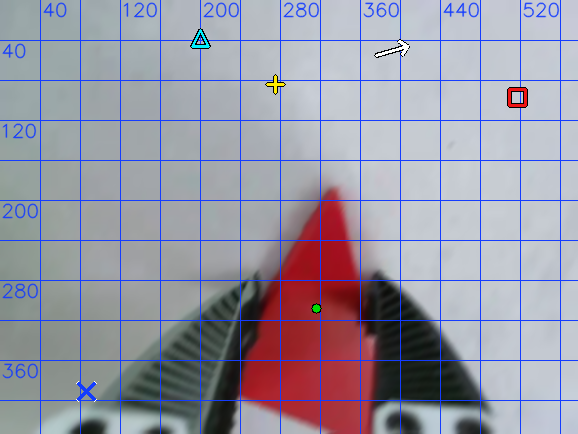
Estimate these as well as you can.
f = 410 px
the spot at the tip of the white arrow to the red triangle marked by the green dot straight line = 75 millimetres
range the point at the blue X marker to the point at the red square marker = 161 millimetres
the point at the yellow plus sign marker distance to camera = 101 millimetres
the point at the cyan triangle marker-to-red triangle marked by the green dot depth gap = 25 millimetres
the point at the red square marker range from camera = 102 millimetres
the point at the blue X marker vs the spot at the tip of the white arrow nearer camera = the spot at the tip of the white arrow
